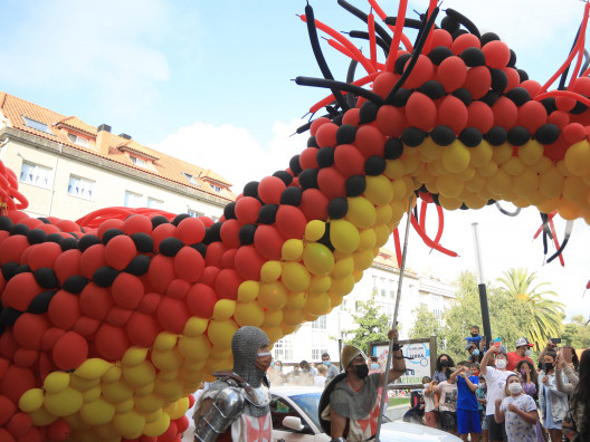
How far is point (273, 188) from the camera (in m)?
3.70
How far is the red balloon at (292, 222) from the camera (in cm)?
352.9
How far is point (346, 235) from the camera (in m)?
3.54
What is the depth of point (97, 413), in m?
3.81
